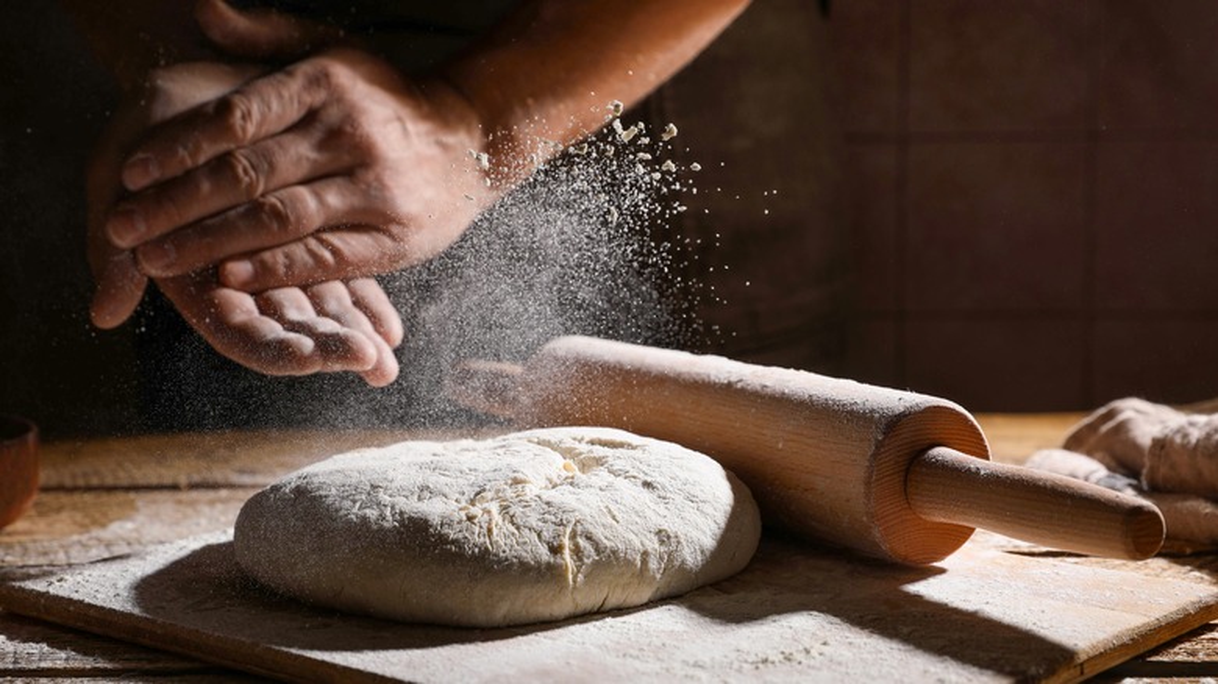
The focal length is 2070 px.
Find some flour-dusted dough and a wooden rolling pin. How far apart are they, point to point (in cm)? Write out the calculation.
Flour-dusted dough: pixel (498, 527), depth ~ 87.0 cm
Wooden rolling pin: pixel (817, 450), depth ~ 96.0 cm
Gap across the image ~ 14.5 cm
Depth gap = 96.0 - 87.0 = 9.0 cm
Total distance = sqrt(gap across the image**2 + depth gap**2) = sqrt(14.5**2 + 9.0**2) = 17.1 cm
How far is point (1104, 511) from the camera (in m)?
0.857
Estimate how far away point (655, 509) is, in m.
0.903
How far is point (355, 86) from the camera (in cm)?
125.2
